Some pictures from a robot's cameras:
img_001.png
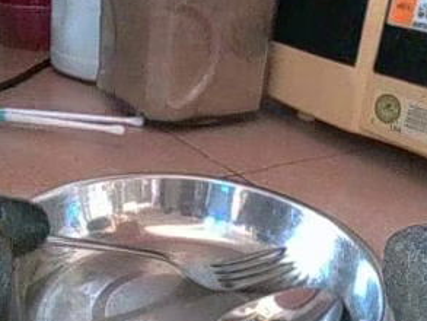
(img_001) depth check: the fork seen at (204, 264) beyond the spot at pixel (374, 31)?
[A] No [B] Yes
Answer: [A]
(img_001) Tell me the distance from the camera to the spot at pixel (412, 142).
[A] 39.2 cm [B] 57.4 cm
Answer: [A]
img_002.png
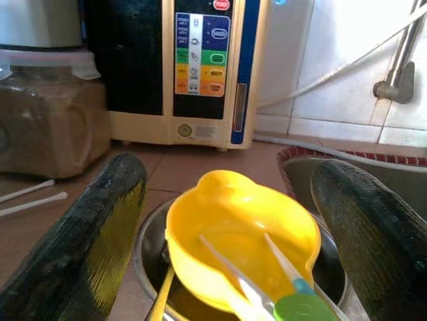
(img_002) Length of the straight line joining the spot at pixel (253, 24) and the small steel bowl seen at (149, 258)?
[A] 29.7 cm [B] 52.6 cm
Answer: [A]
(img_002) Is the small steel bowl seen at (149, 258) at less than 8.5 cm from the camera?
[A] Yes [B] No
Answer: [B]
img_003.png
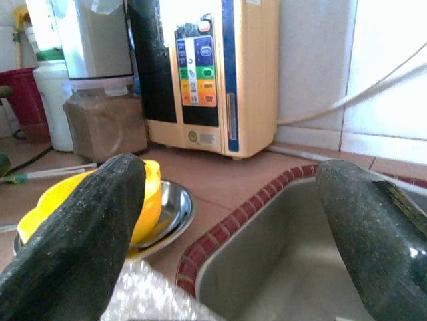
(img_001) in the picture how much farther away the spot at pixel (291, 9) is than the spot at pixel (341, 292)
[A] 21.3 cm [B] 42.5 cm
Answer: [A]
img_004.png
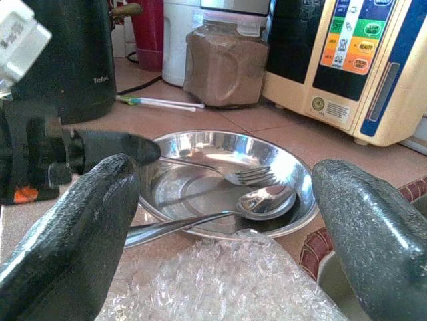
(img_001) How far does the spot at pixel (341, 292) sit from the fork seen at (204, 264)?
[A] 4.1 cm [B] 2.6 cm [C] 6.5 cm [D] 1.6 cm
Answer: [C]
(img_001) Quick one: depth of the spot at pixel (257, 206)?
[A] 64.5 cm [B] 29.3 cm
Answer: [B]
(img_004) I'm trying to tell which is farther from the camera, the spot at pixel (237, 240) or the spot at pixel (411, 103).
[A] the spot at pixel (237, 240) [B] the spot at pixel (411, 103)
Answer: [B]
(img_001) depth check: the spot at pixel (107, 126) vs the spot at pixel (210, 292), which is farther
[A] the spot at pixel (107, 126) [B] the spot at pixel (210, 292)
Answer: [A]
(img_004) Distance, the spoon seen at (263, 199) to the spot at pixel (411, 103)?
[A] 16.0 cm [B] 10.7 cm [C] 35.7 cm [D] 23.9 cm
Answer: [D]
